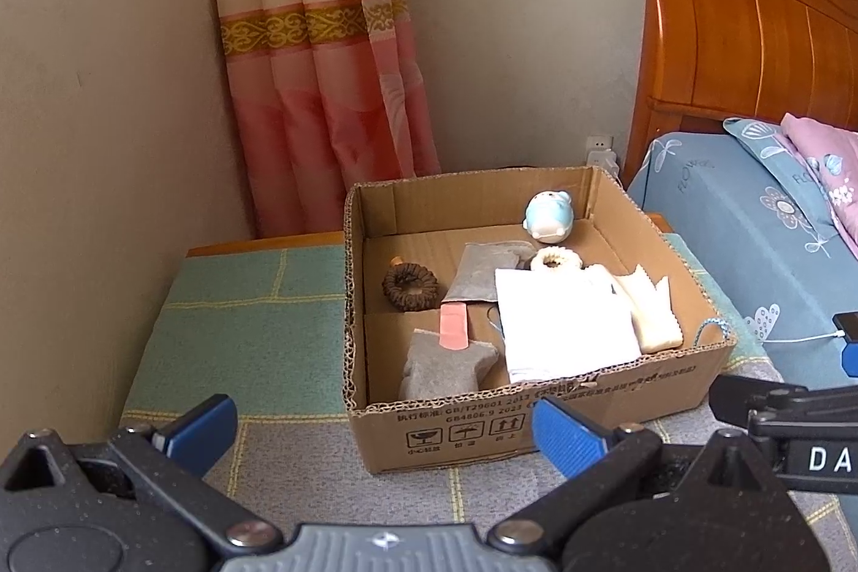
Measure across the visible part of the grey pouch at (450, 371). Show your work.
Physical size ≈ 5.2 cm
Edge pixels: (406, 363), (481, 378)
Size in pixels = √((481 − 406)² + (378 − 363)²) = 76 px
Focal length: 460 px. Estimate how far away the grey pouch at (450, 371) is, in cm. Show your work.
Distance from the camera = focal length × physical size / size in pixels = 460 × 5.2 / 76 = 31.5 cm
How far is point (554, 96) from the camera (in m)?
1.093
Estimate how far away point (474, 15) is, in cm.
95.2
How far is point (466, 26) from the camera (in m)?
0.971
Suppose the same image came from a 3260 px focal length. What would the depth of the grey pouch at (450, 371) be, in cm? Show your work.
Distance from the camera = focal length × physical size / size in pixels = 3260 × 5.2 / 76 = 223.1 cm
